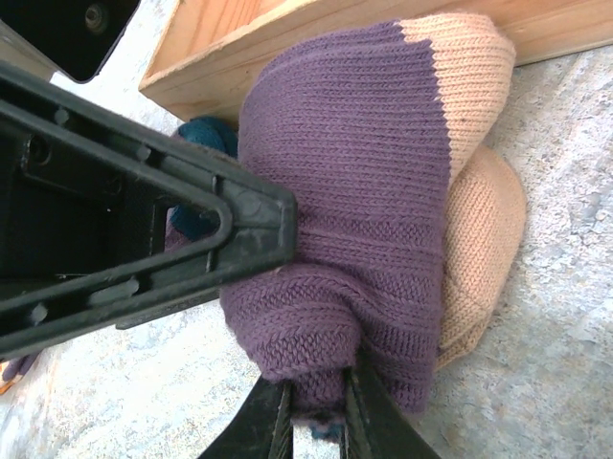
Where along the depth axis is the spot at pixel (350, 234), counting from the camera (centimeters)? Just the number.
8.2
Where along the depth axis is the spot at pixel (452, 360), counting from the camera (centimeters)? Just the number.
9.9
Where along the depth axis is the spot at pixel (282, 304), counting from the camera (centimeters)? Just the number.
7.6
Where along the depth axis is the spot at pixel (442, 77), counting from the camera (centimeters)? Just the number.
8.3
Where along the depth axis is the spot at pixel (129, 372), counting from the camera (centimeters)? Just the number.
19.7
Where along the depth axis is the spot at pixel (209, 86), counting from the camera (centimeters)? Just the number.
17.5
